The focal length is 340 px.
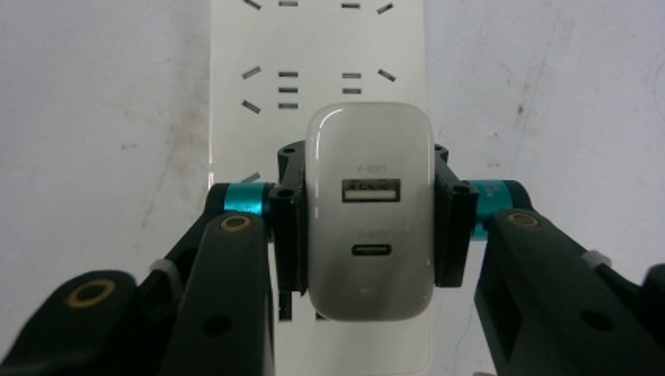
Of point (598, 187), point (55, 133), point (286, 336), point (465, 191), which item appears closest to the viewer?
point (465, 191)

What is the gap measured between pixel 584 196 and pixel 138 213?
21.9cm

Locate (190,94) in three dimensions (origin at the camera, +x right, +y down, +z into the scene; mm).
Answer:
(-67, -44, 160)

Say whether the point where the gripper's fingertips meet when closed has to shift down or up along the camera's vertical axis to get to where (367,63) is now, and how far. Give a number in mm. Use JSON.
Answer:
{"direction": "up", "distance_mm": 57}

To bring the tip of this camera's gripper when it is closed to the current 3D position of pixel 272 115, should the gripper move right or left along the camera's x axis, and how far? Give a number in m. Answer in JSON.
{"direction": "left", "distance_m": 0.032}

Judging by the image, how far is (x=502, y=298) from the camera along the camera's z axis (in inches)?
2.79

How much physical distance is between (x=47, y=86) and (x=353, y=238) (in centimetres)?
16.2

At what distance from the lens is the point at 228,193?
0.296 ft

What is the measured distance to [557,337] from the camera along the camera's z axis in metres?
0.049

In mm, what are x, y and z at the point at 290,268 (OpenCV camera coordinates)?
(-11, 21, 88)

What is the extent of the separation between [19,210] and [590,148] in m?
0.276

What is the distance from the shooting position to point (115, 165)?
0.509 feet

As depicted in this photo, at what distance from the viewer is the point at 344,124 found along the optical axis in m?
0.088

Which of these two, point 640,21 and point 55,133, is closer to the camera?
point 55,133

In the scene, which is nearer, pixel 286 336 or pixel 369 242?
pixel 369 242

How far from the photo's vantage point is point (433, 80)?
0.170 metres

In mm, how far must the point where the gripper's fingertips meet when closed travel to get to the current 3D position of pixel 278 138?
44

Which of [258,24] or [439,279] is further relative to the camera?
[258,24]

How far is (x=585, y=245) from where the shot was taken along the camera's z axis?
0.172 metres

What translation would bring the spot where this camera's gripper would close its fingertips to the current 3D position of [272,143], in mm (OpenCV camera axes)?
(-32, -24, 20)

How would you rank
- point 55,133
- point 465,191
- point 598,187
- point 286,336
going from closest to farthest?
point 465,191 < point 286,336 < point 55,133 < point 598,187

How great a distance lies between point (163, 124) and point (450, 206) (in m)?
0.135

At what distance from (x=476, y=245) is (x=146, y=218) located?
0.157 m

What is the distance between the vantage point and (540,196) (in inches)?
6.76

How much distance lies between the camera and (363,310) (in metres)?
0.091

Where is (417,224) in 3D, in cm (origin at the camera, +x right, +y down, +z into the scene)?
(2.2, 1.0, 8.9)
